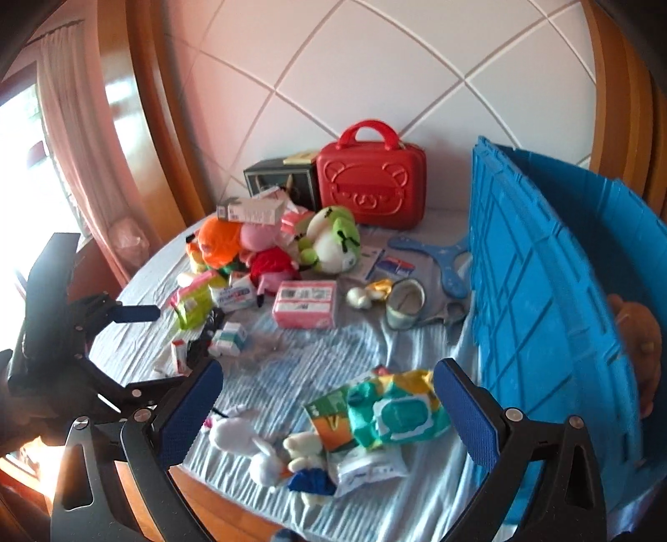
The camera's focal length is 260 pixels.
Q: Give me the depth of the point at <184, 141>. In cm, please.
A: I'd estimate 82 centimeters.
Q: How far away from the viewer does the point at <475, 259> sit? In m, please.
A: About 0.39 meters from the camera.
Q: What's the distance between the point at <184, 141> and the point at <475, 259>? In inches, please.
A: I'd say 44 inches.
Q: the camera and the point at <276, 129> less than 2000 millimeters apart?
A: yes
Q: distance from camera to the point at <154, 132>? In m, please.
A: Maybe 0.76 meters.
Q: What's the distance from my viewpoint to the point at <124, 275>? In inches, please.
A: Around 53 inches.
